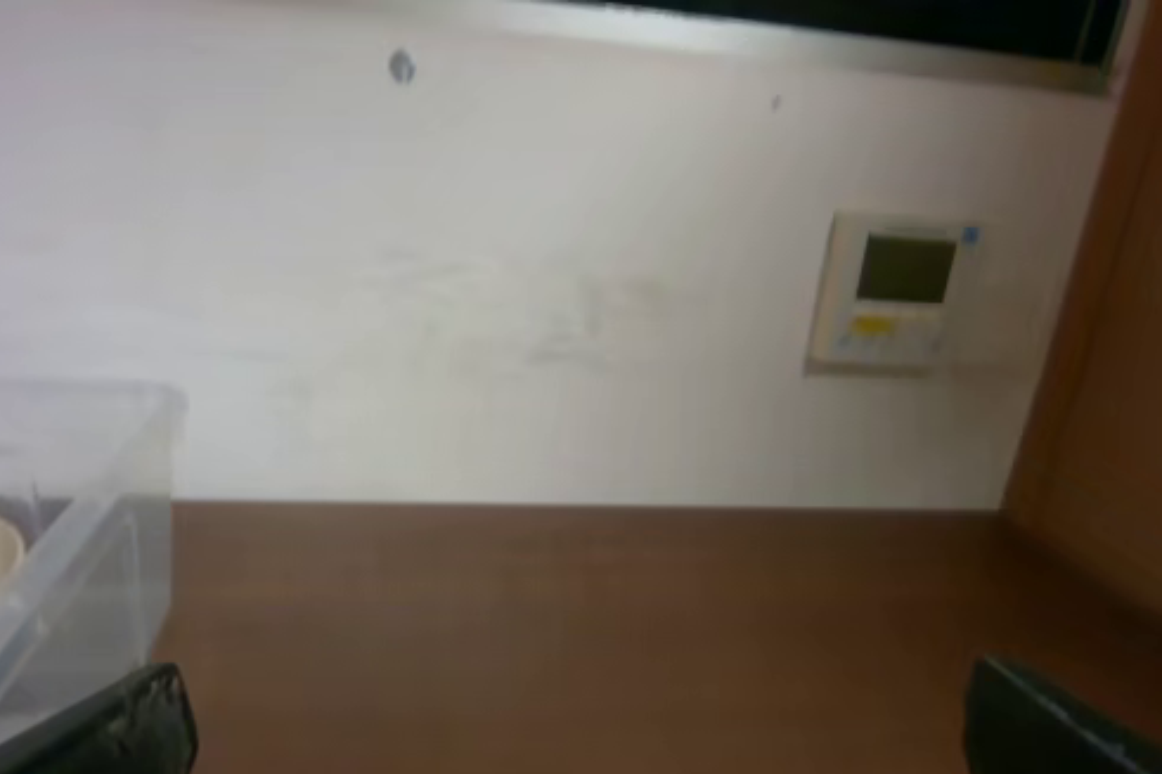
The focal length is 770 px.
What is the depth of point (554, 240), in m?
0.585
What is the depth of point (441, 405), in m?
0.617
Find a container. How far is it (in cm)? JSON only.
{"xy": [43, 453], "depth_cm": 43.8}
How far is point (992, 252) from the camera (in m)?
0.628
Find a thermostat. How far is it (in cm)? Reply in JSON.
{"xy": [902, 259], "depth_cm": 61.9}
